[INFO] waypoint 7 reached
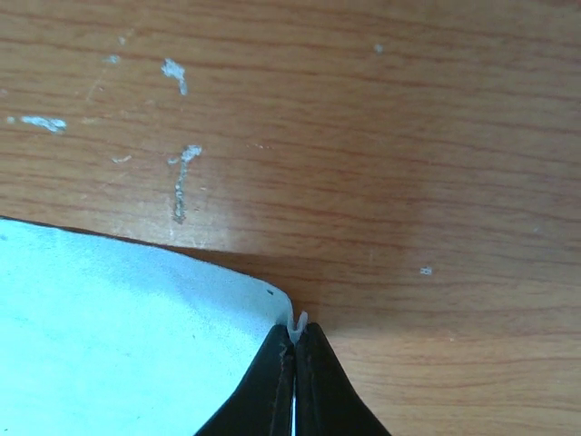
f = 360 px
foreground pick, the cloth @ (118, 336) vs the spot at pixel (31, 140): the spot at pixel (31, 140)
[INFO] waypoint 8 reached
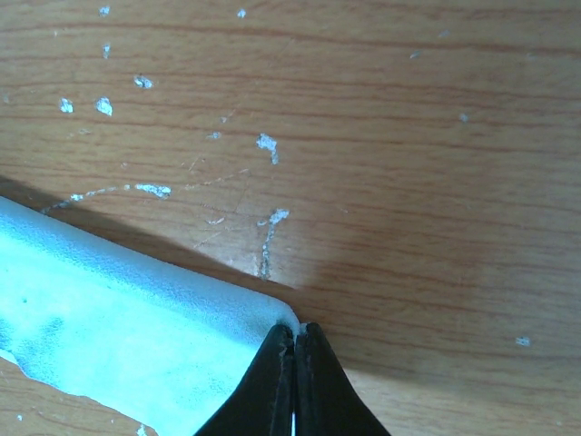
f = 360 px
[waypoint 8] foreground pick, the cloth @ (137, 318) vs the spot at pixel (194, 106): the spot at pixel (194, 106)
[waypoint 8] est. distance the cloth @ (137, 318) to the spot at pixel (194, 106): 6.5 centimetres
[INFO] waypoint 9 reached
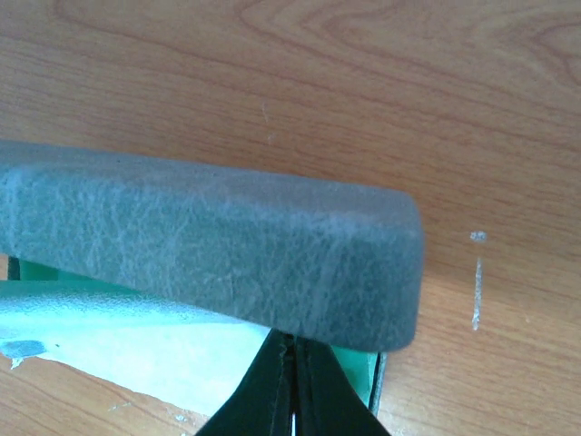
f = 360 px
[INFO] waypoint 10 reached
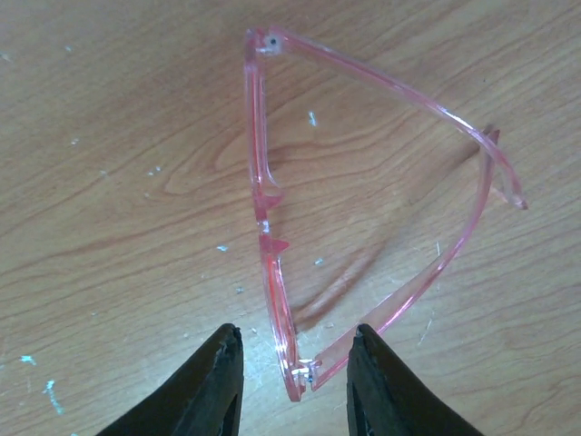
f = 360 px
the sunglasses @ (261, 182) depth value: 16.9 centimetres
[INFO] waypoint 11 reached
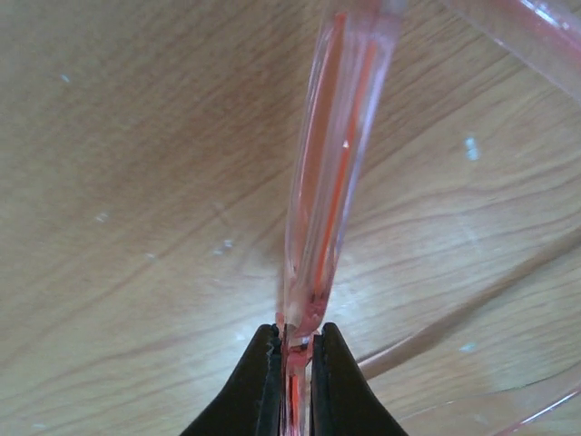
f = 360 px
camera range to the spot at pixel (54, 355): 12.8 centimetres
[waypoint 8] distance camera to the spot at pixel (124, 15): 8.4 centimetres
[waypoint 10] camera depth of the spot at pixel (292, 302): 18.1 centimetres
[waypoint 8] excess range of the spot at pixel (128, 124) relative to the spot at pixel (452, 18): 2.4 centimetres
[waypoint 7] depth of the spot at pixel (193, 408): 11.6 centimetres
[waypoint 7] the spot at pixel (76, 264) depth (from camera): 9.6 centimetres
